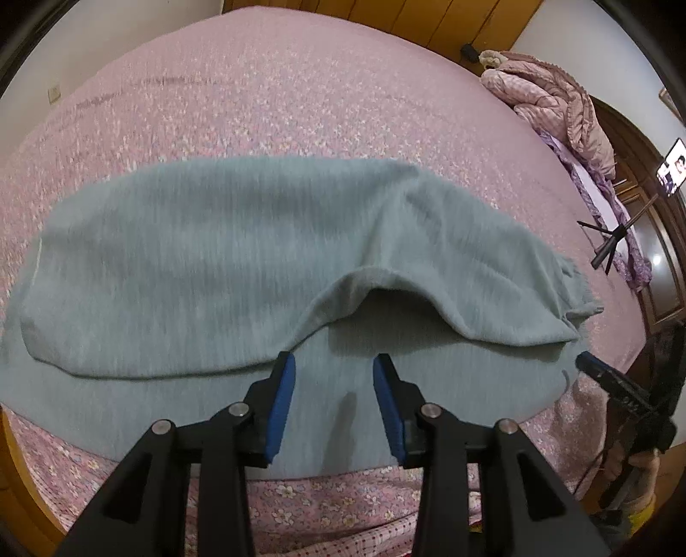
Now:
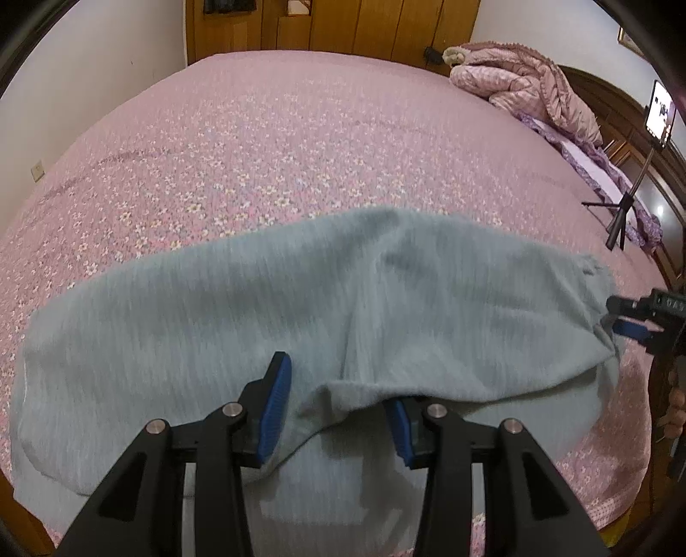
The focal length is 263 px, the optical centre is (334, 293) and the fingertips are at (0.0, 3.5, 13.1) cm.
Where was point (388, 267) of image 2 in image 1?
[407, 202]
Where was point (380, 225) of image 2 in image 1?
[404, 173]
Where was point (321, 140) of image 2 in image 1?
[356, 104]
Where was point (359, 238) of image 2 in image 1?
[385, 178]
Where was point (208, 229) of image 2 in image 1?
[253, 150]
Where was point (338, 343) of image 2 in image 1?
[356, 253]
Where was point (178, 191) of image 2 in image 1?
[226, 116]
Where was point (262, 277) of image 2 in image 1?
[305, 189]
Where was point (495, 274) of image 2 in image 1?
[485, 238]
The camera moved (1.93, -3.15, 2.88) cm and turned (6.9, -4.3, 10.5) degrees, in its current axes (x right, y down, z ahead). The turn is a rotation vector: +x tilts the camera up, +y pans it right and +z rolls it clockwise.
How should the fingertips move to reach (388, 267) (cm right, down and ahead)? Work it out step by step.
Same point in image 1: (407, 202)
Lens distortion: too large to triangulate
Depth ≈ 14.4 cm
Right of the camera = (x - centre x) * depth / focal length = (388 - 334) * 14.4 / 263 = 3.0 cm
Down from the camera = (y - centre y) * depth / focal length = (267 - 293) * 14.4 / 263 = -1.4 cm
Offset = (right, down, depth) - fingertips = (3.0, -1.4, 14.4) - (0.0, 3.5, 13.1) = (3.0, -4.9, 1.3) cm
Between the fingers? no
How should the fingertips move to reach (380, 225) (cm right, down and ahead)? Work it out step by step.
Same point in image 1: (404, 173)
Lens distortion: too large to triangulate
Depth ≈ 15.4 cm
Right of the camera ≈ 2.8 cm
Down from the camera ≈ -4.1 cm
Offset = (right, down, depth) - fingertips = (2.8, -4.1, 15.4) - (0.0, 3.5, 13.1) = (2.8, -7.6, 2.3) cm
Between the fingers? no
